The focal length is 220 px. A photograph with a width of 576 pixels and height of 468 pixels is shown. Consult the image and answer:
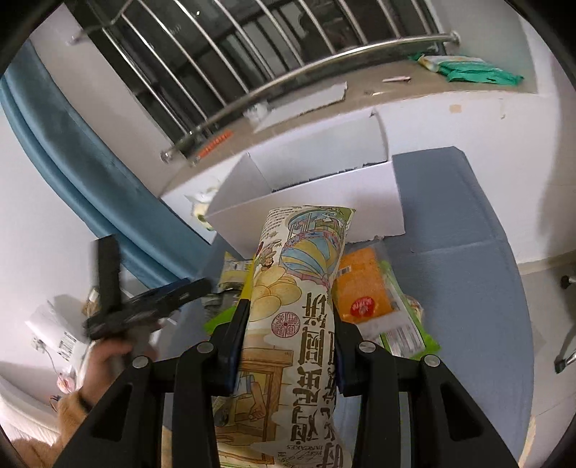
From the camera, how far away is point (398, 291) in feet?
0.63

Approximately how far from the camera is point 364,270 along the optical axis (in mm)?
241

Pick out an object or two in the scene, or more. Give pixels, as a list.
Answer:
- blue curtain (90, 169)

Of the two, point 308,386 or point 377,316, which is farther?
point 377,316

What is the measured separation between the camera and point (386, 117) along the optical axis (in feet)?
1.10

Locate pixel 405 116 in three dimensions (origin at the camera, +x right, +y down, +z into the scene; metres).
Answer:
(0.232, -0.252, 0.320)

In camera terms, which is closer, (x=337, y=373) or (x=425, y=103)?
(x=337, y=373)

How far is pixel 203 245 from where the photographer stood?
2.668 ft

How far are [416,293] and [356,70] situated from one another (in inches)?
33.97

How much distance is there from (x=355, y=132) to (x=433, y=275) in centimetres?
28.7

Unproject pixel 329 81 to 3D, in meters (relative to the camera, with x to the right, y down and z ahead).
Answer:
(0.167, -0.611, 0.631)

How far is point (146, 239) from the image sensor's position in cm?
62.0

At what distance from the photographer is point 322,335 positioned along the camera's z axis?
8.3cm

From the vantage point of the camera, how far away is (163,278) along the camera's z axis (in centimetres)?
74.0

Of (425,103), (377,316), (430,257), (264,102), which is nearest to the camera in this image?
(377,316)

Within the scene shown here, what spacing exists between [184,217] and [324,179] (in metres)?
0.64

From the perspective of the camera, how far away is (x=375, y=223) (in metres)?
0.27

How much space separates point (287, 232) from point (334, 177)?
136 mm
